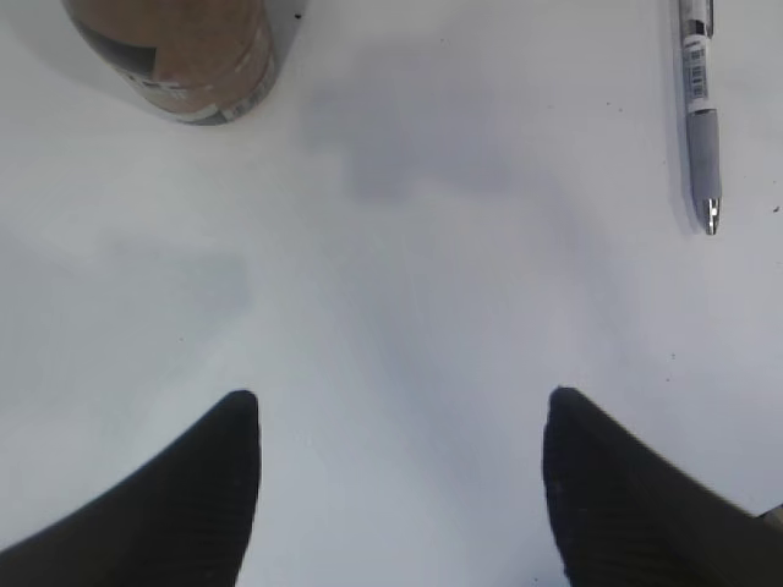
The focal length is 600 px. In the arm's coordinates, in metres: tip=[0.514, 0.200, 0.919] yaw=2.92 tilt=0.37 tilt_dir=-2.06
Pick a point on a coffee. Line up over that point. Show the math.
Coffee: pixel (185, 55)
Going straight down, the gripper lands at: (363, 342)
Gap right in the image ≈ -0.057 m
Gap up in the image ≈ 0.096 m
Image right, in the arm's axes = (cos(yaw), sin(yaw)) = (cos(2.92), sin(2.92)) = (-0.976, 0.220)
Image up, in the arm's axes = (-sin(yaw), cos(yaw)) = (-0.220, -0.976)
Move = gap right × image right + gap up × image up = -0.057 × (-0.976, 0.220) + 0.096 × (-0.220, -0.976) = (0.035, -0.106) m
New position = tip + move = (0.514, 0.200) + (0.035, -0.106) = (0.549, 0.094) m
Distance to move = √(0.035² + (-0.106)²) = 0.112 m
Already lined up (within 0.02 m)? 0.112 ≥ 0.02, so no
